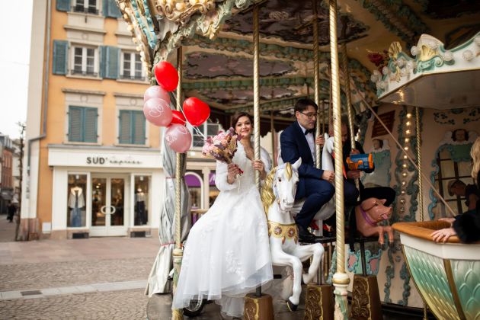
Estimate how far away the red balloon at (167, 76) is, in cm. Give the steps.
Endpoints: (167, 61), (167, 91)
Actual size ≈ 36.3 cm
Apparent size = 91 - 61 = 30 px
Focal length ≈ 430 px
Depth = focal length × actual size / apparent size = 430 × 36.3 / 30 = 520.3 cm
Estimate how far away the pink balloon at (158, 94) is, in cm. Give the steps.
Endpoints: (143, 94), (170, 97)
Actual size ≈ 32.6 cm
Apparent size = √((170 - 143)² + (97 - 94)²) = 27 px
Depth = focal length × actual size / apparent size = 430 × 32.6 / 27 = 519.2 cm
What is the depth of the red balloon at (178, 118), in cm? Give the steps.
Endpoints: (176, 110), (176, 124)
Actual size ≈ 17.6 cm
Apparent size = 124 - 110 = 14 px
Depth = focal length × actual size / apparent size = 430 × 17.6 / 14 = 540.6 cm
